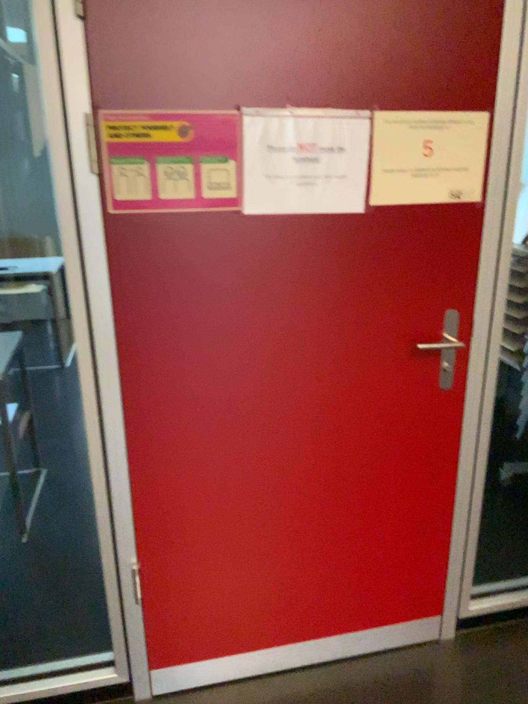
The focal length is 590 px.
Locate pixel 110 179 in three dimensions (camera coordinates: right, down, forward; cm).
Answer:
(-33, -36, 129)

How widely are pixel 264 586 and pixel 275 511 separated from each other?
0.25 meters

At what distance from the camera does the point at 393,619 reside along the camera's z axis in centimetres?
188

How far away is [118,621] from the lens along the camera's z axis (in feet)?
5.44

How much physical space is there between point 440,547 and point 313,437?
0.61 meters

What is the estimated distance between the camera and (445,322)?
1593 mm

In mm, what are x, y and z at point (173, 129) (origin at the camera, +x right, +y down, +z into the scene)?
(-195, -468, 1285)

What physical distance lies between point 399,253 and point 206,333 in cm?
53

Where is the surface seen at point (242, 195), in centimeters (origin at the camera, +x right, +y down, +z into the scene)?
(-5, -35, 137)

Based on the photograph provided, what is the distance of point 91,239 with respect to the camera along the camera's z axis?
1.32 m

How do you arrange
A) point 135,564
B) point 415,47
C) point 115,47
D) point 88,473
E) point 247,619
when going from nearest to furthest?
point 115,47 < point 415,47 < point 135,564 < point 247,619 < point 88,473

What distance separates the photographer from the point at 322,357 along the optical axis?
1541 mm

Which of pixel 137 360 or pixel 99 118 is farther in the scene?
pixel 137 360

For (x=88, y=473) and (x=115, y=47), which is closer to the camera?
(x=115, y=47)

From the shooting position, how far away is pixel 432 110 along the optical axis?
1403 mm

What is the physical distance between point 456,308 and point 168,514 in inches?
37.5

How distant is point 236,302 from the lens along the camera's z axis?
4.74 feet

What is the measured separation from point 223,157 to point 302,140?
0.62 ft

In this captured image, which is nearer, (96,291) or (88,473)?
(96,291)

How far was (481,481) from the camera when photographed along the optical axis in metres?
1.85

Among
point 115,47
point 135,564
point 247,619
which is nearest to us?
point 115,47

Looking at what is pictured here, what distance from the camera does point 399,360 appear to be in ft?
5.24

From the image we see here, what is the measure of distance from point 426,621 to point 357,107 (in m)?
1.57
